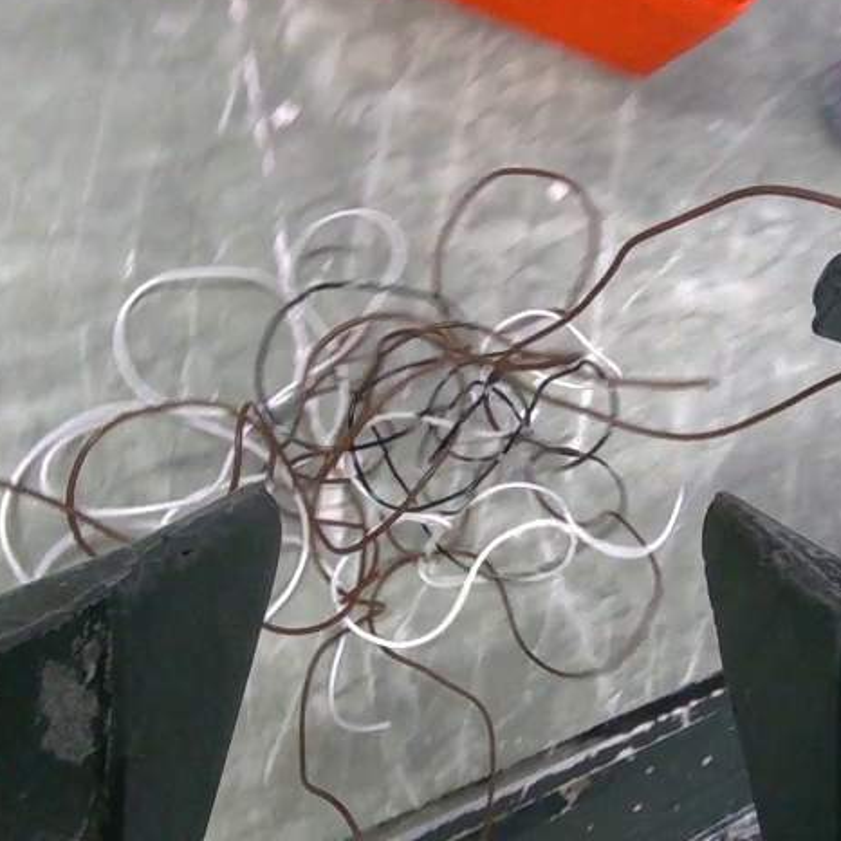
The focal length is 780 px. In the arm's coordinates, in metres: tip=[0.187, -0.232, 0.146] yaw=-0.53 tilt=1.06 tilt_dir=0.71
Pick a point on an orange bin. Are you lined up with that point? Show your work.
Orange bin: pixel (630, 18)
Going straight down, the gripper lands at: (299, 488)
Offset right in the picture ≈ 0.111 m
Offset up in the picture ≈ 0.183 m
Picture right, in the arm's axes = (cos(yaw), sin(yaw)) = (cos(-0.53), sin(-0.53)) = (0.863, -0.506)
Picture up, in the arm's axes = (-sin(yaw), cos(yaw)) = (0.506, 0.863)
Move = offset right × picture right + offset up × picture up = 0.111 × (0.863, -0.506) + 0.183 × (0.506, 0.863) = (0.188, 0.102) m
New position = tip + move = (0.187, -0.232) + (0.188, 0.102) = (0.375, -0.130) m
Length of the move = √(0.188² + 0.102²) = 0.214 m
Lined up (within 0.02 m)? 0.214 ≥ 0.02, so no
